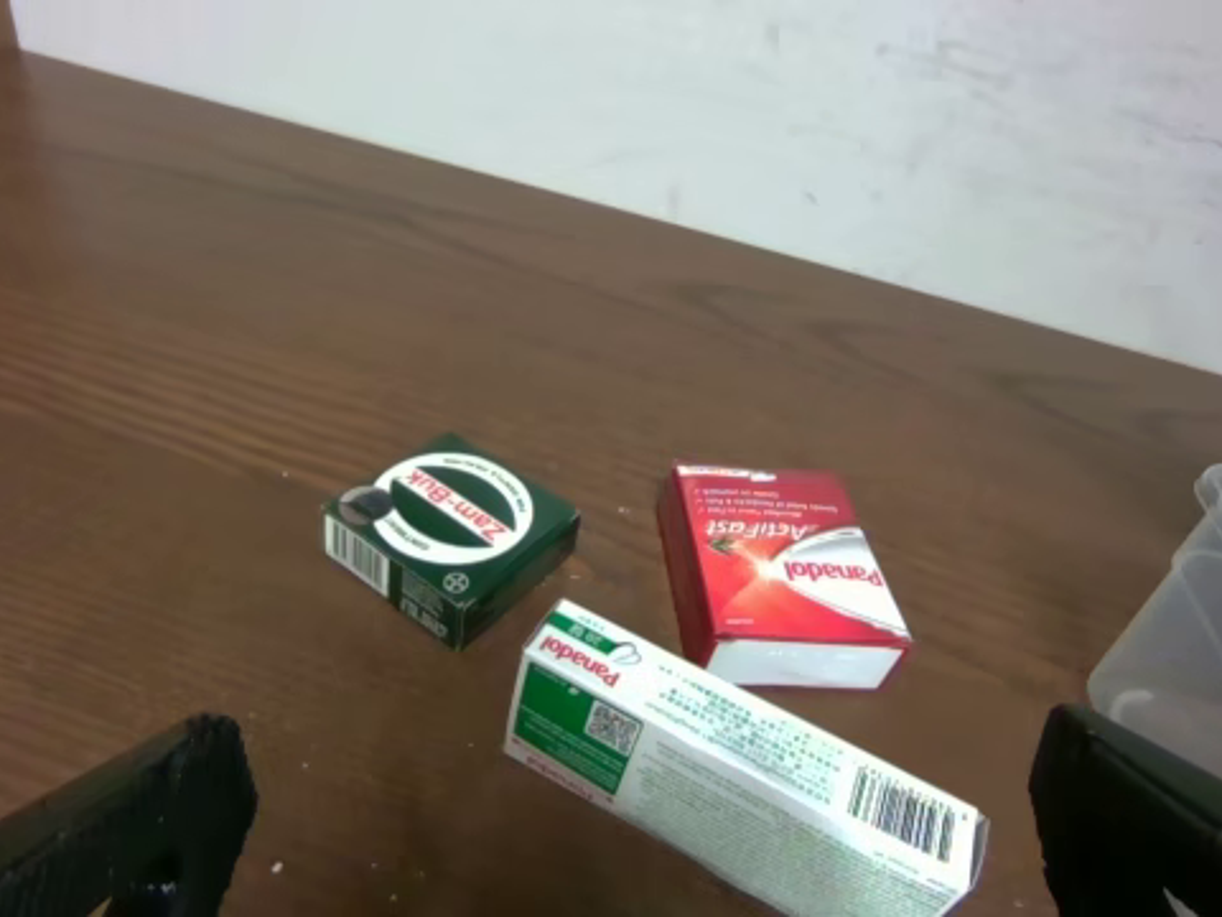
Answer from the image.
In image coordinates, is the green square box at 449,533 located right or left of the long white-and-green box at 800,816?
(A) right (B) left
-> B
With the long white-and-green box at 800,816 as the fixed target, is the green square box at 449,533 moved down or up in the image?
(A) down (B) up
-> A
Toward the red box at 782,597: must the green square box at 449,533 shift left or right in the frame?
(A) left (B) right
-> B
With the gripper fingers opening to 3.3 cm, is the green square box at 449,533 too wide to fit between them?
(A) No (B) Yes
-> B
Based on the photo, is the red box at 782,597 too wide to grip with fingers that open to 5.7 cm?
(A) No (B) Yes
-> B
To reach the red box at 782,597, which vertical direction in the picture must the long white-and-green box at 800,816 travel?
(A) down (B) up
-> B
